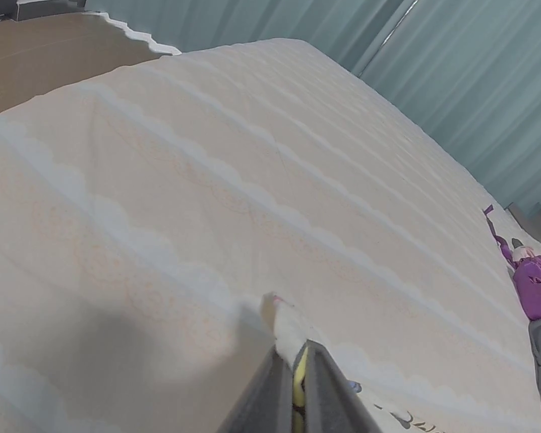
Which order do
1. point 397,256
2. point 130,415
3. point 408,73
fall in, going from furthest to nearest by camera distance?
point 408,73 > point 397,256 > point 130,415

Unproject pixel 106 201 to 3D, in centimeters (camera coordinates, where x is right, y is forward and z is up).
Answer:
(-8.1, 11.9, 0.7)

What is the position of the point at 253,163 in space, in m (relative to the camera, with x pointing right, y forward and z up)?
(-0.013, 0.197, 0.040)

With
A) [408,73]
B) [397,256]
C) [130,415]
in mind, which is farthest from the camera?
[408,73]

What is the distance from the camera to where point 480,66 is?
0.91 m

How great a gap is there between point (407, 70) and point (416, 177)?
3.225 feet

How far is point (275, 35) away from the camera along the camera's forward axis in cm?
110.9

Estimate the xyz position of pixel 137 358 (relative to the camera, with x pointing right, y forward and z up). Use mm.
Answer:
(-50, 85, -52)

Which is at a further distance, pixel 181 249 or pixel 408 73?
pixel 408 73

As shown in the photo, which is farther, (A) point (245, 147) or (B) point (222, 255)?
(A) point (245, 147)

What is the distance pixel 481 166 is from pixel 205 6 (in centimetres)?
175.7

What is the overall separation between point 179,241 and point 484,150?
1669mm

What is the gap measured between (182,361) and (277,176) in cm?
14.3

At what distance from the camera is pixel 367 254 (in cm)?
18.9

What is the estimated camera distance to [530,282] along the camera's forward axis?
32.3 cm

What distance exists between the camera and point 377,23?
95.1cm

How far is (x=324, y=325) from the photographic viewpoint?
0.431 feet

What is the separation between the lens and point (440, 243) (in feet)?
0.90

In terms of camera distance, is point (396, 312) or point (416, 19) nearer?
point (396, 312)

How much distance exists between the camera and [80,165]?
0.402 feet

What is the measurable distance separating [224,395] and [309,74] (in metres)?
0.56

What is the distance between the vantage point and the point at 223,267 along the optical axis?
12.7 centimetres

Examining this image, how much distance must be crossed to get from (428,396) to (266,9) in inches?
56.34
